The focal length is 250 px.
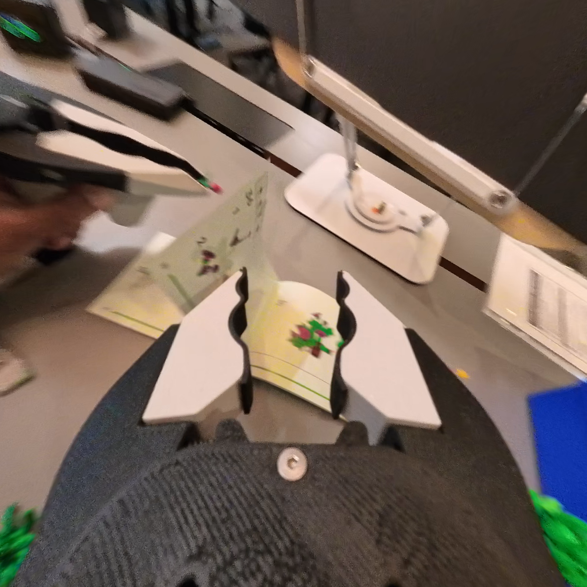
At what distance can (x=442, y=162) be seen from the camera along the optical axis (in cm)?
18.9

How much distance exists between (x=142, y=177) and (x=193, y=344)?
14.8 cm

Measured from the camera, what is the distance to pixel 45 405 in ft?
0.573

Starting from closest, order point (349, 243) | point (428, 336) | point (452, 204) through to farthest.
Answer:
point (428, 336) → point (349, 243) → point (452, 204)

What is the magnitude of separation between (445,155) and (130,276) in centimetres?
28.9

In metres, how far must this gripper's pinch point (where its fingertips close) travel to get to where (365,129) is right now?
0.167

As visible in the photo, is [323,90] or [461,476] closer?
[461,476]

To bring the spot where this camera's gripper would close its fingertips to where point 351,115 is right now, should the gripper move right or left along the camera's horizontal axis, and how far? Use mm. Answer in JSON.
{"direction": "right", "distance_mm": 52}

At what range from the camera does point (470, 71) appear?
177 mm

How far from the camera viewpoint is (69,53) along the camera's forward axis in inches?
14.48

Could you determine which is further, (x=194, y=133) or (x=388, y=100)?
(x=194, y=133)

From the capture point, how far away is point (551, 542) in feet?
0.464

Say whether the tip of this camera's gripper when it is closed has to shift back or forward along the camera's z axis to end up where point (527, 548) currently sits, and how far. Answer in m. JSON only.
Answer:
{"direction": "back", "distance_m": 0.110}

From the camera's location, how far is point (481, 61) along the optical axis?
0.173m

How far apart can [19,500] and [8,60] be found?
53.6 cm

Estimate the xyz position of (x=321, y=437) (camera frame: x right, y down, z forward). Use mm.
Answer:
(23, 120, 205)

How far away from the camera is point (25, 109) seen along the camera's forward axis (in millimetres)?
146

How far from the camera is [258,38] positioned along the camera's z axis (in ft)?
7.636

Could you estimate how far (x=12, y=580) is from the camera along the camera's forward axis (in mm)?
132

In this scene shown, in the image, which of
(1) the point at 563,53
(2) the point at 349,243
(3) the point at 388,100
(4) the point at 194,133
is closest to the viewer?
(1) the point at 563,53

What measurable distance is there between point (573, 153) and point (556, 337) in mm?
274

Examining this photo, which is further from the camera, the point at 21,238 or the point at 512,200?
the point at 512,200

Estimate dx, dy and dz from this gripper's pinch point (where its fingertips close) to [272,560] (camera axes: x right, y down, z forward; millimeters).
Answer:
(-3, 56, -114)

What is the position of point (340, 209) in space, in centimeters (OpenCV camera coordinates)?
(6.7, -11.9, 34.9)

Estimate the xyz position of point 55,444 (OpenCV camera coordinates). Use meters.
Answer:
(-0.161, 0.102, 0.166)

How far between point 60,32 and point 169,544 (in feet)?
1.958

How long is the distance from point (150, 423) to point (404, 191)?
1.532 feet
